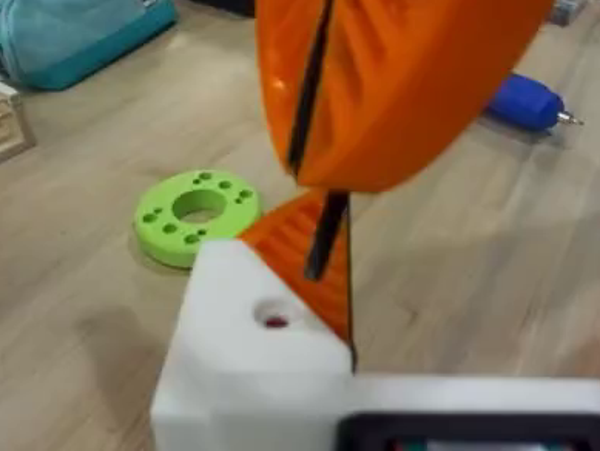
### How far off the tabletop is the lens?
11.3 inches

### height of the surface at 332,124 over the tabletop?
9.3 inches

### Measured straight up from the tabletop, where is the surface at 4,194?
0.0 inches

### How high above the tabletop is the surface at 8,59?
1.5 inches

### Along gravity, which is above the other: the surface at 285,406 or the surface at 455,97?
the surface at 455,97

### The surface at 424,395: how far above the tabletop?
7.8 inches

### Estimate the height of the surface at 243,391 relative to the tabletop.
7.5 inches

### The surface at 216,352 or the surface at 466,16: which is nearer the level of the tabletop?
the surface at 216,352

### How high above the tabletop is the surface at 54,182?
0.0 inches

